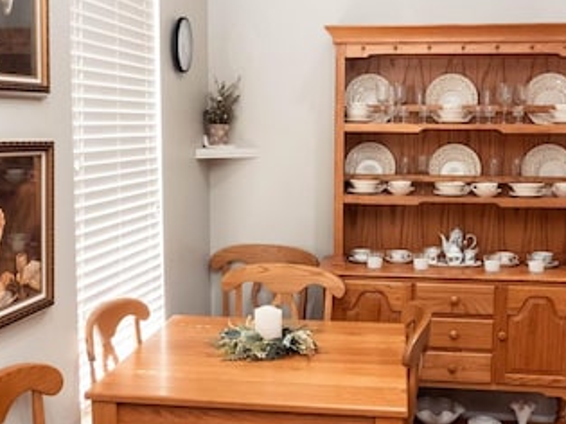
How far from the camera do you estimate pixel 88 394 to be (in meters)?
2.34

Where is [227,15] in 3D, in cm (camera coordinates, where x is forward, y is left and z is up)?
(401, 30, 106)

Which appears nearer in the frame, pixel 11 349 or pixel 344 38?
pixel 11 349

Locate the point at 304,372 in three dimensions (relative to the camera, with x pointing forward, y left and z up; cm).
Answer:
(248, -7, -53)

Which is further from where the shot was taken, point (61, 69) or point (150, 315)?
point (150, 315)

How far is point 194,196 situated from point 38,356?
169 cm

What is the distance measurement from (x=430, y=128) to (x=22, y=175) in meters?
2.10

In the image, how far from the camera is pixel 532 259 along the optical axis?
364 cm

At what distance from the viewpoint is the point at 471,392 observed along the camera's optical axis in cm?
398

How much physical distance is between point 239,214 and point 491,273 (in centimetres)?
137

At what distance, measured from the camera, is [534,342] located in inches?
138

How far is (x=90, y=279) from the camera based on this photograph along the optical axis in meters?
2.63

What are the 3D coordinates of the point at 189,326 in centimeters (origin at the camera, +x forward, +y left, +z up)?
(306, 38, -47)

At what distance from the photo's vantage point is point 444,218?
3942 millimetres

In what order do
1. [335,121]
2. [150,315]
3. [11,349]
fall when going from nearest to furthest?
[11,349]
[150,315]
[335,121]

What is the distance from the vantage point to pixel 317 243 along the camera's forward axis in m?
4.07

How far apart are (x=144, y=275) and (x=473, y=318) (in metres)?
1.54

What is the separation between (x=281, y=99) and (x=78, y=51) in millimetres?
1633

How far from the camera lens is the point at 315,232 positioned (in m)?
4.06

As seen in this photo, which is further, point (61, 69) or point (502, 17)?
point (502, 17)

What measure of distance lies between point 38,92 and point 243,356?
113 centimetres

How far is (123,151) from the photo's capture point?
294 cm

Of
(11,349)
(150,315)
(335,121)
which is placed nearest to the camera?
(11,349)
